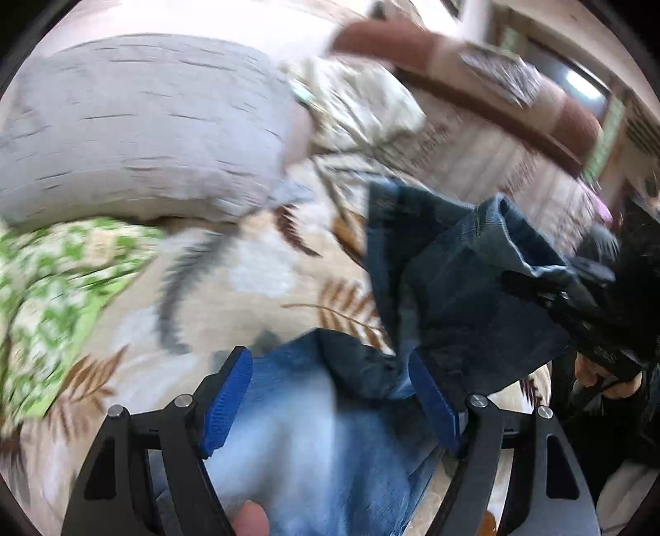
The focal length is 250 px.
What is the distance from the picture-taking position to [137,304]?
239 millimetres

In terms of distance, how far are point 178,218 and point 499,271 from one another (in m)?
0.423

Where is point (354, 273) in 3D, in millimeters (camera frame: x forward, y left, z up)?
(350, -35, 14)

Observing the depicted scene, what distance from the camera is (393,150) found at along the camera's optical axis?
2.135 ft

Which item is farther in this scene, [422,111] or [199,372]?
[422,111]

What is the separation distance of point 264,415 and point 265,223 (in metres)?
0.290

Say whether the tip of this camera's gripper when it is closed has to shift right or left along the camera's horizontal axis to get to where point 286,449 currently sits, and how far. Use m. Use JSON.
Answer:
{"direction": "left", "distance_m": 0.030}

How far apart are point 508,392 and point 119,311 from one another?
50.4 cm

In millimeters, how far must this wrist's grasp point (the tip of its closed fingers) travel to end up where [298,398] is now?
75

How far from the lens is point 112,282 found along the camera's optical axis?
0.777 feet

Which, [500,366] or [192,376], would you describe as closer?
[500,366]

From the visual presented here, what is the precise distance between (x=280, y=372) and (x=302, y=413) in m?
0.038

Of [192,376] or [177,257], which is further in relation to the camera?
[177,257]

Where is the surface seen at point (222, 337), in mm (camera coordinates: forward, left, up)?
(243, 110, -56)

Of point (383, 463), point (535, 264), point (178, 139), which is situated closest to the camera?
point (535, 264)

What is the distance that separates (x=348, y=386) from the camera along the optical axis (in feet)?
0.649

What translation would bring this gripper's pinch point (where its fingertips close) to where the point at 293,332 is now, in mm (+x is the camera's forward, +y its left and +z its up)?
(138, 38, -17)

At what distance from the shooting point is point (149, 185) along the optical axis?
9.41 inches

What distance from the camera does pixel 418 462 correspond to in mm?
177

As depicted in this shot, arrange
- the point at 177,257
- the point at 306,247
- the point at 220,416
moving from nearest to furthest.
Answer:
the point at 220,416
the point at 177,257
the point at 306,247

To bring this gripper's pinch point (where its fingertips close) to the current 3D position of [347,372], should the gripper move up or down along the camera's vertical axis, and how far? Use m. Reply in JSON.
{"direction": "down", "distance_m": 0.037}

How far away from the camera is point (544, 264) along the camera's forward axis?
0.122 metres

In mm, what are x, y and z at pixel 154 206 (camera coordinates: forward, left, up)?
(268, 231, 103)

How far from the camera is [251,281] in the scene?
30.1 centimetres

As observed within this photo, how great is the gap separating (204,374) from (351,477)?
0.526ft

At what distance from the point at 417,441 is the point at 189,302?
0.923 feet

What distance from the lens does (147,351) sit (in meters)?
0.207
